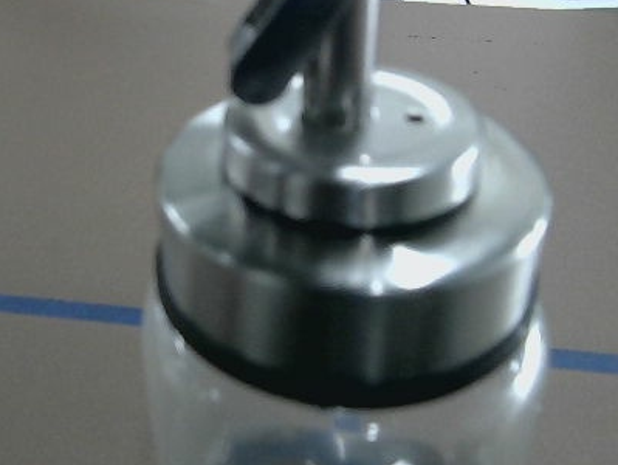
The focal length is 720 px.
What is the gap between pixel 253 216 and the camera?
0.276 feet

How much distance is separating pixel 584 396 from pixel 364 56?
23.4 cm

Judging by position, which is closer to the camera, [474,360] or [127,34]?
[474,360]

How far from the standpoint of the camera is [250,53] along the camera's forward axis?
8.1 cm

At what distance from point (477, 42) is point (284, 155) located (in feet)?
1.65

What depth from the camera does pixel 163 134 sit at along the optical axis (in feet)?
1.38

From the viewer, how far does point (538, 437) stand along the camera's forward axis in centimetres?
26.5

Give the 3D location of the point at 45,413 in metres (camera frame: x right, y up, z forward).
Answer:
(-0.096, -0.065, 0.261)

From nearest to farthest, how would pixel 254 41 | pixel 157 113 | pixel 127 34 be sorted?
pixel 254 41 → pixel 157 113 → pixel 127 34

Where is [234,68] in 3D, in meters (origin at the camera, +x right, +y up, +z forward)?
(-0.009, 0.019, 0.082)

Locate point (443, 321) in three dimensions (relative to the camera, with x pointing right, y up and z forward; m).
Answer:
(0.015, -0.010, 0.081)

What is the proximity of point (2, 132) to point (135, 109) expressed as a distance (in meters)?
0.08

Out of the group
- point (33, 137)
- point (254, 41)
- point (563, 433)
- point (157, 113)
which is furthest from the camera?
point (157, 113)

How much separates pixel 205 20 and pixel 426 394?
1.716 feet

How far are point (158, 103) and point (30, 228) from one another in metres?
0.14

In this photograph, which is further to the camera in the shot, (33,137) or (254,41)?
(33,137)

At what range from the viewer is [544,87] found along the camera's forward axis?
0.49 meters

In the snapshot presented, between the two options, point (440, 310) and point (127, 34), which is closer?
point (440, 310)

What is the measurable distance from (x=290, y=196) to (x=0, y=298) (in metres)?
0.26

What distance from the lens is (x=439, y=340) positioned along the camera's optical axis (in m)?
0.08

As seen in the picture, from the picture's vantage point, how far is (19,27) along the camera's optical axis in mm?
540

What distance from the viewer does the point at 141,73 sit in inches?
19.09

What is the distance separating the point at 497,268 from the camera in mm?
82
